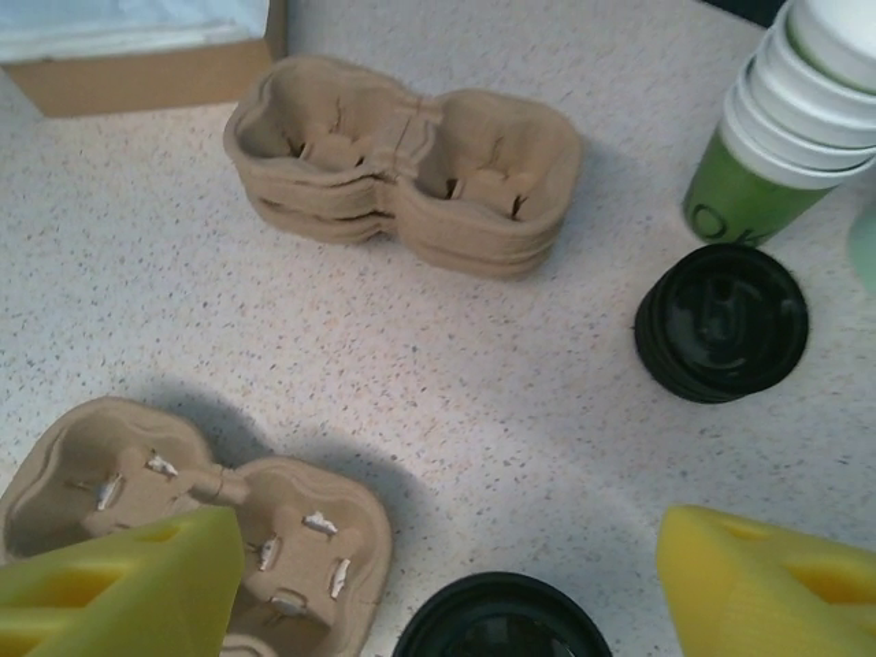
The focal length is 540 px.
The distance separating the black lid seen at <490, 615> from the fingertips is 126 mm.
